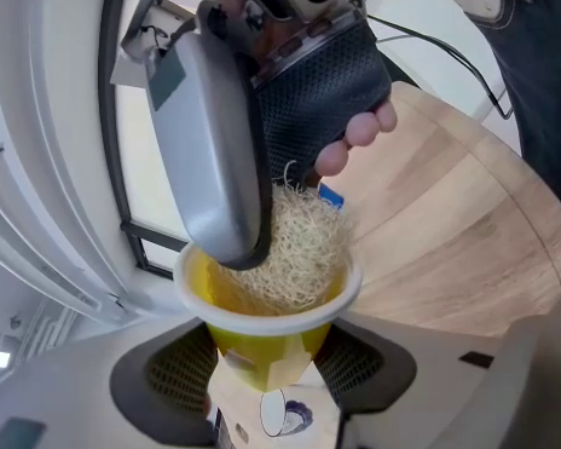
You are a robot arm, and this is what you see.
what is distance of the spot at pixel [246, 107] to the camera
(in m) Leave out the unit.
0.065
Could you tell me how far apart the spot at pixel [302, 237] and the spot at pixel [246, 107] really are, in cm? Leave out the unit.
5.6
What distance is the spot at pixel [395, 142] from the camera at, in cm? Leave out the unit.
30.1
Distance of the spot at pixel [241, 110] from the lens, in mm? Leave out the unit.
62
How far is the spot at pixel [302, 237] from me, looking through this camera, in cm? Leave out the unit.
6.9
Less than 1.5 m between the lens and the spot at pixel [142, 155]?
Yes.
